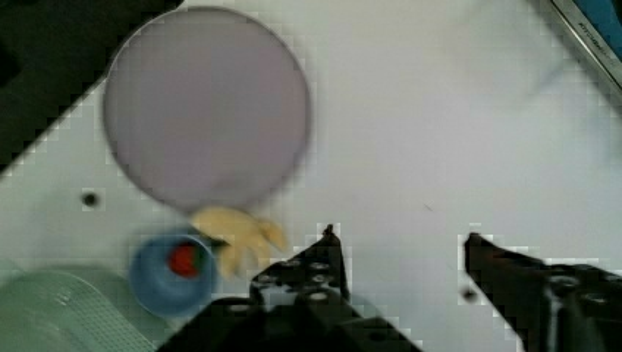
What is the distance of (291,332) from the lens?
10.4cm

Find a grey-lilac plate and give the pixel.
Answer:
(204, 106)

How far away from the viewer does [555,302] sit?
0.386ft

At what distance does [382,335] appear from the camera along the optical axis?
85 mm

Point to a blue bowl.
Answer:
(172, 267)

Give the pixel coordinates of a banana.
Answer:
(239, 235)
